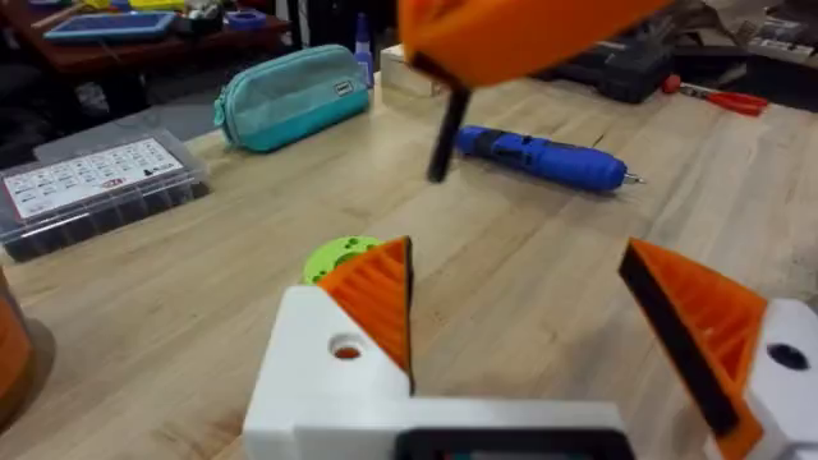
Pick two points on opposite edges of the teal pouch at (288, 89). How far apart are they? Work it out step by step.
Physical size ≈ 10.4 cm
Opposite edges: (276, 59), (307, 136)
Apparent size = √((307 − 276)² + (136 − 59)²) = 83 px
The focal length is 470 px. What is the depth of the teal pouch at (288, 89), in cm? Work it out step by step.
Depth = focal length × physical size / apparent size = 470 × 10.4 / 83 = 58.9 cm
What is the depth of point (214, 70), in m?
1.796
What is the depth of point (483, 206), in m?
0.521
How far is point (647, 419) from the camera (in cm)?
31.8
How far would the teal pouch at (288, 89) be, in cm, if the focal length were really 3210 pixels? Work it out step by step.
Depth = focal length × physical size / apparent size = 3210 × 10.4 / 83 = 402.2 cm
